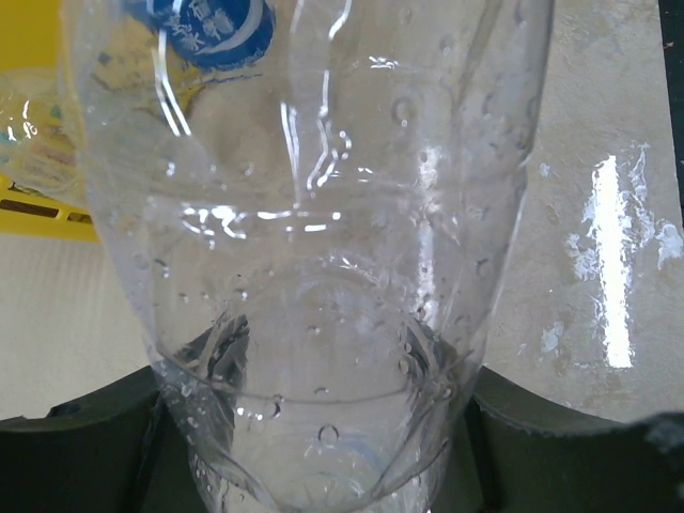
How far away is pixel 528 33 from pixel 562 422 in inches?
12.02

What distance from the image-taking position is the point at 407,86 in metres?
0.307

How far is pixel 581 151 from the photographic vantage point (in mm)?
265

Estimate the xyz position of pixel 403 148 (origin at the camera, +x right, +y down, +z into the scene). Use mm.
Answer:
(40, -82, 305)

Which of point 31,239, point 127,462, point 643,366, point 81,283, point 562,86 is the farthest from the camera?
point 31,239

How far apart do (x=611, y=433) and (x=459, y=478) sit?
5.5cm

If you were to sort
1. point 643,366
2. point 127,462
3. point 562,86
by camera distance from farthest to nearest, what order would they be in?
point 562,86, point 643,366, point 127,462

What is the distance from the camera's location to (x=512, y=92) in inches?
11.40

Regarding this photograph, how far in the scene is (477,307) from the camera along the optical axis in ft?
0.892

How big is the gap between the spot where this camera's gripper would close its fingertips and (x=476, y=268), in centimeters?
15.9

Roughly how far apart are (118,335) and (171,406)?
0.331 meters

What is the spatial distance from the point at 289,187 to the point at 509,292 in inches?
6.58

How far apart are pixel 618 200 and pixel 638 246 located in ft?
0.099

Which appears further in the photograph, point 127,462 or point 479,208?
point 479,208

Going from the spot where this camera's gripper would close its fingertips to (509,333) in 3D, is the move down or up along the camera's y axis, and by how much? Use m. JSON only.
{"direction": "down", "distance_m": 0.022}

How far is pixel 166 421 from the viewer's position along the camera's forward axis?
0.084 metres

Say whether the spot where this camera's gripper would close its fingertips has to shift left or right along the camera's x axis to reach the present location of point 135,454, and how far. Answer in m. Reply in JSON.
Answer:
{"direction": "left", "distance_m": 0.029}

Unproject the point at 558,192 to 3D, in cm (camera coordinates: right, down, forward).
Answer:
(13.4, -4.3, 26.5)

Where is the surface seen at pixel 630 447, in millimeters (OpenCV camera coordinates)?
(27, 18, 39)

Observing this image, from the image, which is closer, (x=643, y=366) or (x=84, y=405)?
(x=84, y=405)

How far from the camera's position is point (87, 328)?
0.385 metres

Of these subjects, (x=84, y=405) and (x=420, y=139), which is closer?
(x=84, y=405)

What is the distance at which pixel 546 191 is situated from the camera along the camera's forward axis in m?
0.267

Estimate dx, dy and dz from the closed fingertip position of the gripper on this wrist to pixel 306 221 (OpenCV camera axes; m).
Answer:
(-0.022, -0.052, 0.149)

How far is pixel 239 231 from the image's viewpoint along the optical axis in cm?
30.3

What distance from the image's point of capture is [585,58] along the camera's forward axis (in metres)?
0.274

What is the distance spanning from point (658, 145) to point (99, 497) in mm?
312
